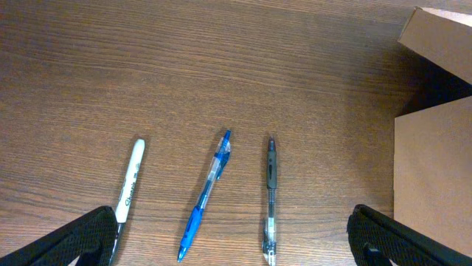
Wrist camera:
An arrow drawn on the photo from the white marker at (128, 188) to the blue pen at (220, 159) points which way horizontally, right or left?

Right

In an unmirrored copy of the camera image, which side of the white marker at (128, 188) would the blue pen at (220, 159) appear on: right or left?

Right

